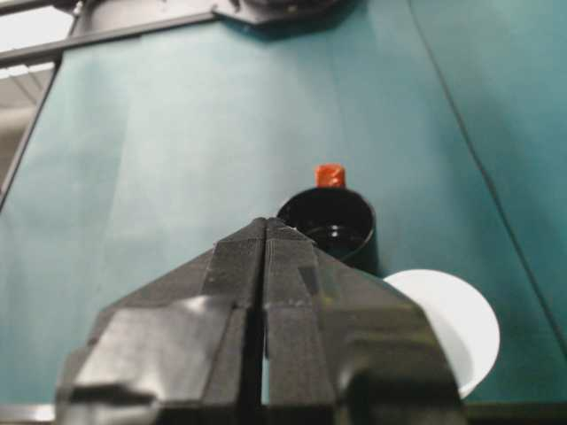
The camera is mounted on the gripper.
**Which is nearer to the camera, would you say: the spot at pixel x=168, y=128 or the cup seen at x=447, y=322?**
That would be the cup seen at x=447, y=322.

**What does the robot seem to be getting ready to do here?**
Handling items on a table

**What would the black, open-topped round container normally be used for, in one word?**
Drinking

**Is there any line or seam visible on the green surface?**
Yes, a thin dark line runs down the right side of the green surface.

